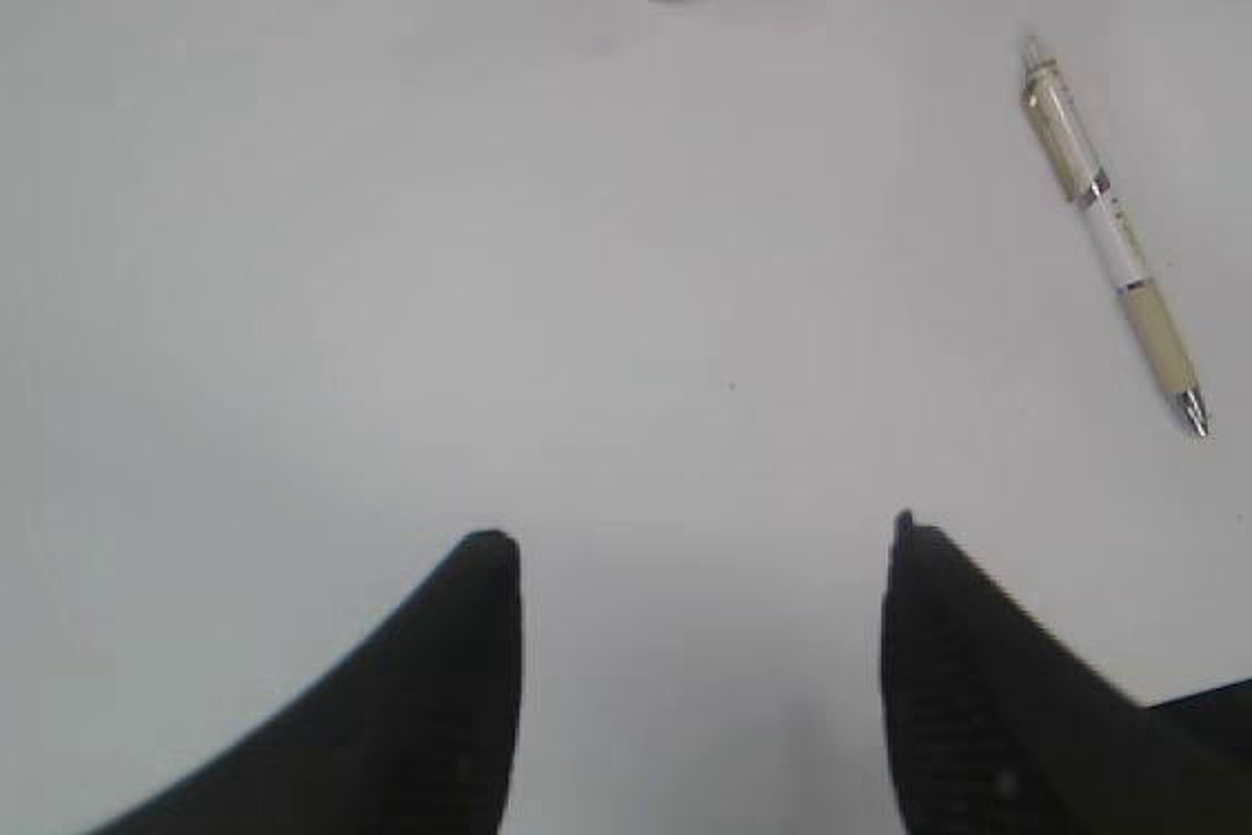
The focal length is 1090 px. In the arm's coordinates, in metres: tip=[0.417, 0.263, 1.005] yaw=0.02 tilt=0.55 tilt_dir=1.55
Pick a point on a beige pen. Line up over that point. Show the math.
Beige pen: at (1051, 109)
Going straight down, the gripper lands at: (673, 545)
Error right in the picture ≈ 0.130 m
Error up in the picture ≈ 0.150 m
Picture right, in the arm's axes = (cos(yaw), sin(yaw)) = (cos(0.02), sin(0.02)) = (1.000, 0.020)
Picture up, in the arm's axes = (-sin(yaw), cos(yaw)) = (-0.020, 1.000)
Move = error right * picture right + error up * picture up = 0.130 * (1.000, 0.020) + 0.150 * (-0.020, 1.000) = (0.127, 0.153) m
Goal = tip + move = (0.417, 0.263) + (0.127, 0.153) = (0.544, 0.416) m
Distance to move = sqrt(0.127^2 + 0.153^2) = 0.199 m
Already lined up (within 0.02 m)? 0.199 >= 0.02, so no
